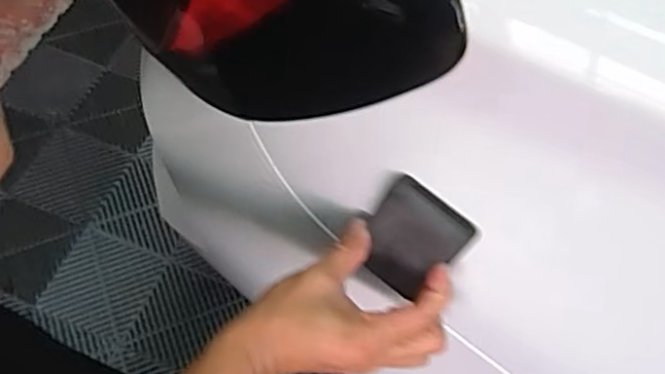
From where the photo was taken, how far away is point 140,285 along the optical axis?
1.29 meters

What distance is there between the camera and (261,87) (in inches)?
16.48

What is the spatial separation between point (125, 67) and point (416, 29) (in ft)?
4.35

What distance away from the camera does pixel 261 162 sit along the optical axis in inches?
18.80

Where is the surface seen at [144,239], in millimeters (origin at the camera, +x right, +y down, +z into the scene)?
(-400, 111, 1338)

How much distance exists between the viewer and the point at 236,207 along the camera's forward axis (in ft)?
1.79

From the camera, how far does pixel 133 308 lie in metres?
1.27

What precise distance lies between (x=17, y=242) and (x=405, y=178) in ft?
3.81

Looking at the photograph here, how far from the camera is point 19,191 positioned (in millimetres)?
1360

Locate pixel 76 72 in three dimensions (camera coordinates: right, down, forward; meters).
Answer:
(-0.617, -0.275, 1.515)

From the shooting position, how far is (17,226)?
1.33 meters

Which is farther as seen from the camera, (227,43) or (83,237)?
(83,237)

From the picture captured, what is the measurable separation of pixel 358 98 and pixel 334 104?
0.02 meters

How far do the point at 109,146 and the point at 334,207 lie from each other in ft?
3.66

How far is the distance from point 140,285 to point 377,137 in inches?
40.11

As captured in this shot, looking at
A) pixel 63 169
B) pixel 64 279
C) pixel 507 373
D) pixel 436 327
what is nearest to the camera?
pixel 436 327

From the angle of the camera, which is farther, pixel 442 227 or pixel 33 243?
pixel 33 243

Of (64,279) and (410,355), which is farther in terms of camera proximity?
(64,279)

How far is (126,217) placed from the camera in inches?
53.31

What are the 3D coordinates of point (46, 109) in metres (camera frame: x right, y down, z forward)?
(-0.665, -0.179, 1.460)

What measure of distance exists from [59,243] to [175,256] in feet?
0.79

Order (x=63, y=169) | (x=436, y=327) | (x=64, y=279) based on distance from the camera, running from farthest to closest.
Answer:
(x=63, y=169) > (x=64, y=279) > (x=436, y=327)

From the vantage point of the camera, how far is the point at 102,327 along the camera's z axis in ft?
4.08
